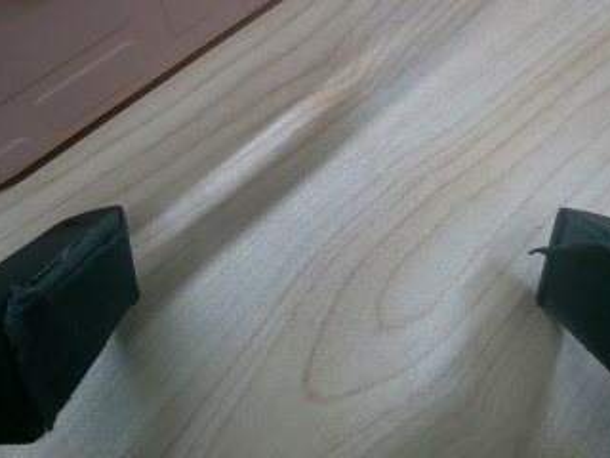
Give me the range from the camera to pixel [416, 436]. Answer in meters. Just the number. 0.085
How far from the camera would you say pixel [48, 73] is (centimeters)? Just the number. 9.0
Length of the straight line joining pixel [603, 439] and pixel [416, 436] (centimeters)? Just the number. 3.8
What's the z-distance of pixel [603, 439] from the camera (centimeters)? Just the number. 8.4
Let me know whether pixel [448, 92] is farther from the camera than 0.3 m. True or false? false
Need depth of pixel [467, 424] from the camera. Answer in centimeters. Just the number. 8.5
